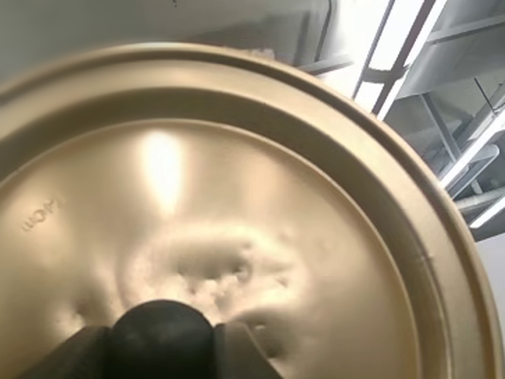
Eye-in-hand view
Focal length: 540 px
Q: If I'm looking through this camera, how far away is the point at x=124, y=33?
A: 1.78 m.
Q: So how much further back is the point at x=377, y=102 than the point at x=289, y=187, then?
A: 1.98 m.
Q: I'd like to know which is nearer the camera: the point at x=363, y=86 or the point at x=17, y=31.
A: The point at x=17, y=31.
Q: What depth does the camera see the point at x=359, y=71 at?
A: 2.13 m.
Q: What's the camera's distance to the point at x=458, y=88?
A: 3.15 m.
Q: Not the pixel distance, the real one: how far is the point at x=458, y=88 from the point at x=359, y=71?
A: 1.27 m.
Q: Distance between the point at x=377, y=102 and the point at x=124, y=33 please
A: 0.98 m.
